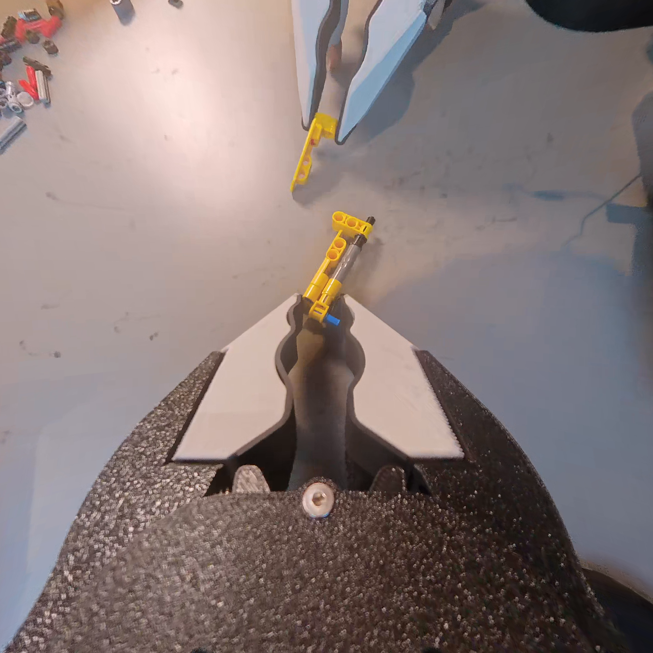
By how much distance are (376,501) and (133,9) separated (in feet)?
1.095

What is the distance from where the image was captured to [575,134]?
181 millimetres

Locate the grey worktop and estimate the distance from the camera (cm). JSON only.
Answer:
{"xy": [141, 247], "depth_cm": 16.1}

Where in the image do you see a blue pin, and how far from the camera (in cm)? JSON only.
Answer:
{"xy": [332, 320], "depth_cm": 13.7}

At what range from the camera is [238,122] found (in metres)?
0.180

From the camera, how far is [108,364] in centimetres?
14.7

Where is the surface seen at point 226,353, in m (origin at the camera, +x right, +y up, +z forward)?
(-0.034, -0.009, 0.094)

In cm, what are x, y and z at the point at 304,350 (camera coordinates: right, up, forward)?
(-1.2, -1.3, 15.0)

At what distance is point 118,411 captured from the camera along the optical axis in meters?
0.142

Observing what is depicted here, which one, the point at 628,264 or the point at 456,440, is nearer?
the point at 456,440

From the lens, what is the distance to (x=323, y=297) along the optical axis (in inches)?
5.45

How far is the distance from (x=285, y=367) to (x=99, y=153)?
19.3 cm

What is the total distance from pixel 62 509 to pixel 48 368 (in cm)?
7.0

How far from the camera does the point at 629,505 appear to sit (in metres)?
0.135

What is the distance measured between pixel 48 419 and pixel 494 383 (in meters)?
0.234

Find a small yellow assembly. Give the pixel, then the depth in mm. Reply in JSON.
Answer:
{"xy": [335, 261], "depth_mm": 149}

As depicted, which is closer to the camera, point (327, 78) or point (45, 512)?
point (45, 512)

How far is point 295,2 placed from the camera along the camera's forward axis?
5.35 inches

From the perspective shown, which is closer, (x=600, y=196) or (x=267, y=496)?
(x=267, y=496)

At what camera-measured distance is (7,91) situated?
17.6 centimetres
